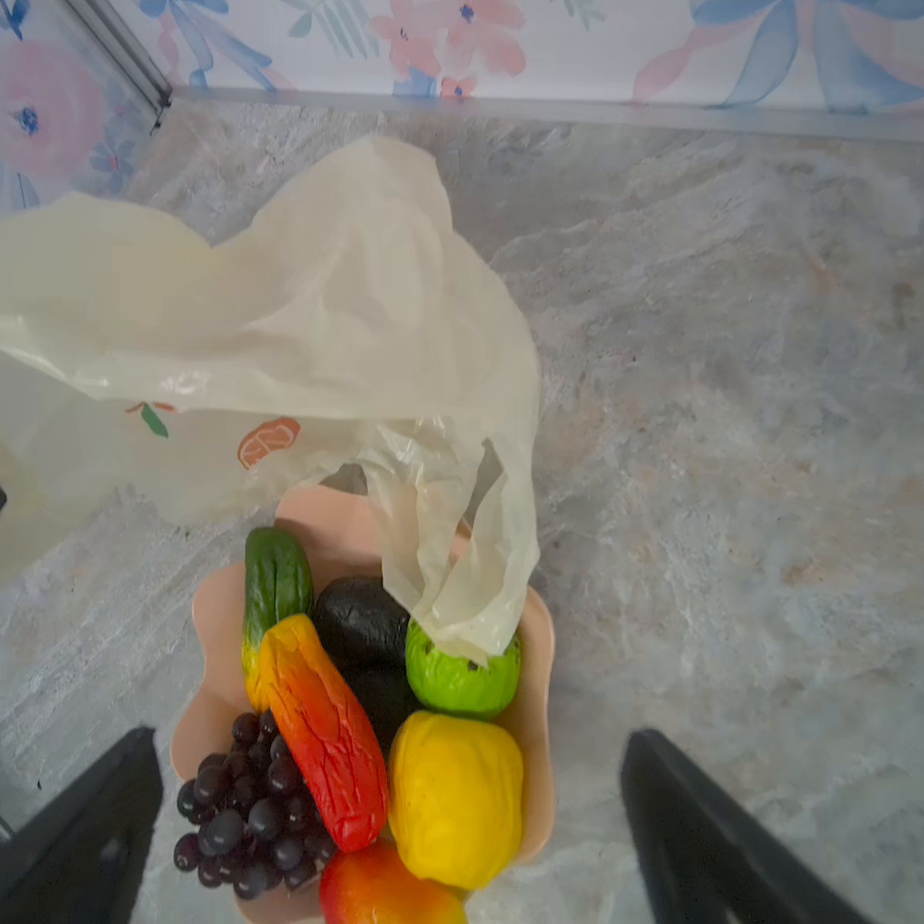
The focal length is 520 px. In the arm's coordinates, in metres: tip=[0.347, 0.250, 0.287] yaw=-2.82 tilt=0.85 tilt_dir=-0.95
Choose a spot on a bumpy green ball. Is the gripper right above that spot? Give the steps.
Bumpy green ball: at (461, 680)
Going straight down, the gripper lands at: (527, 691)
Offset right in the image ≈ -0.031 m
Offset up in the image ≈ 0.006 m
Image right, in the arm's axes = (cos(yaw), sin(yaw)) = (cos(-2.82), sin(-2.82)) = (-0.949, -0.316)
Image up, in the arm's axes = (-sin(yaw), cos(yaw)) = (0.316, -0.949)
Move = offset right · image right + offset up · image up = -0.031 · (-0.949, -0.316) + 0.006 · (0.316, -0.949) = (0.031, 0.004) m
Goal = tip + move = (0.347, 0.250) + (0.031, 0.004) = (0.378, 0.254) m
Distance to move = √(0.031² + 0.004²) = 0.031 m
Lined up (within 0.02 m)? 0.031 ≥ 0.02, so no
